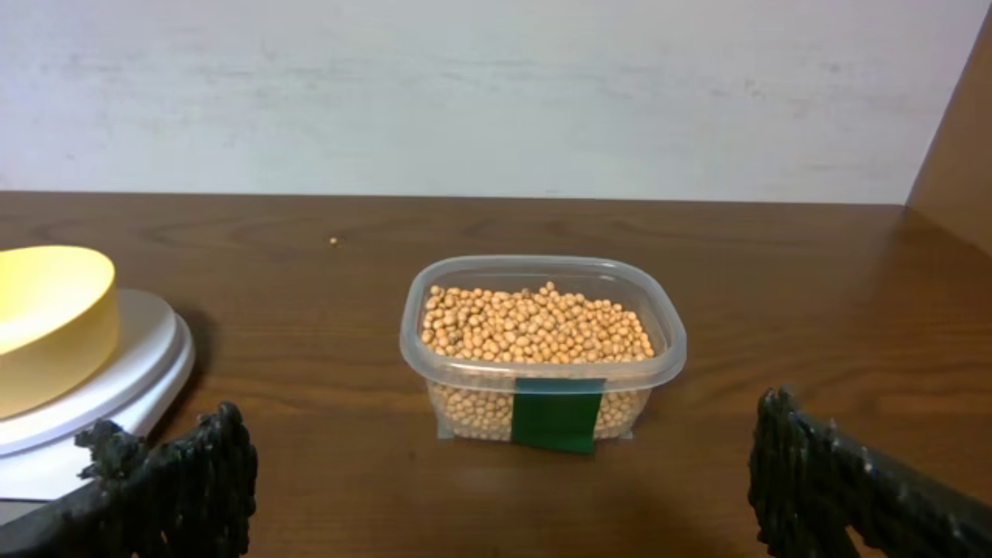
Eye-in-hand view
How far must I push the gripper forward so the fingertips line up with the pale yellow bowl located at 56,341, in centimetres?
13.9

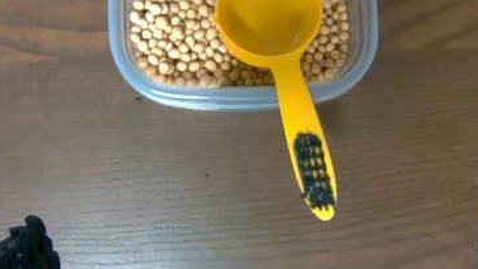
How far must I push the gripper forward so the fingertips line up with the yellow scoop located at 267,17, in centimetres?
19.6

